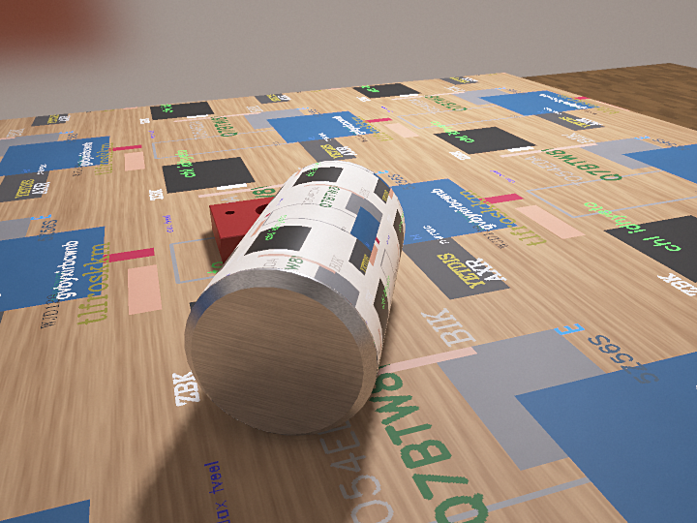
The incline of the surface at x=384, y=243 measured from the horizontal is 62 degrees.
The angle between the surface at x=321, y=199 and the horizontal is 7 degrees.
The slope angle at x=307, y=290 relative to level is 51 degrees.
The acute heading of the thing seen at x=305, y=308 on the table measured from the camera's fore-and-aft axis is 10 degrees.
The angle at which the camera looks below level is 26 degrees.
